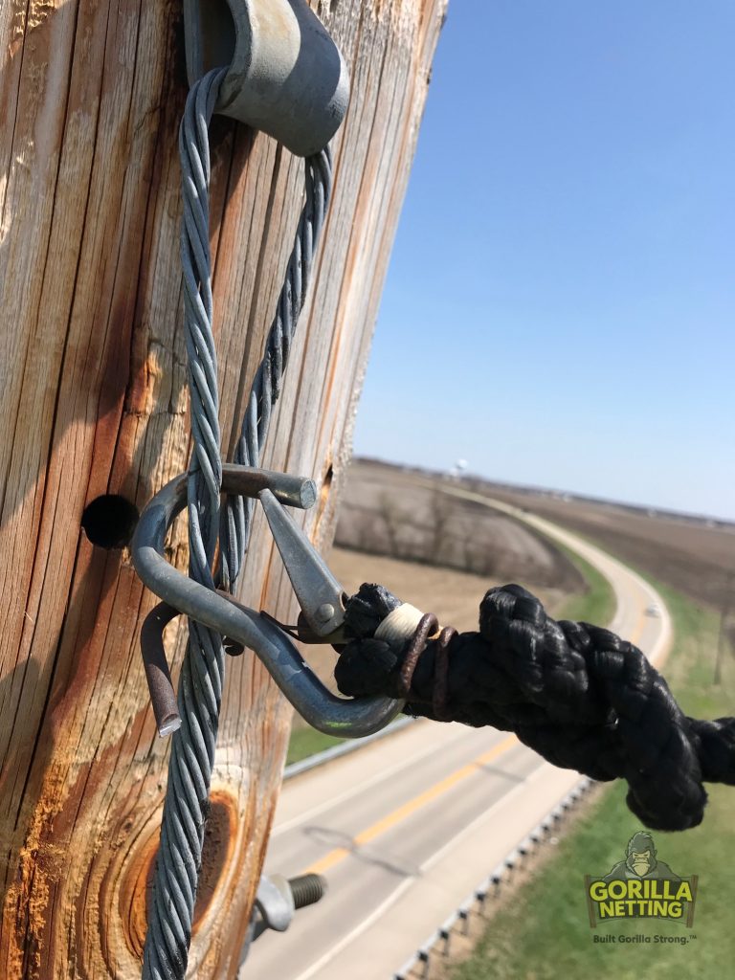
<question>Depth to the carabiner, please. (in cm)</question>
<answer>Approx. 24.7 cm.</answer>
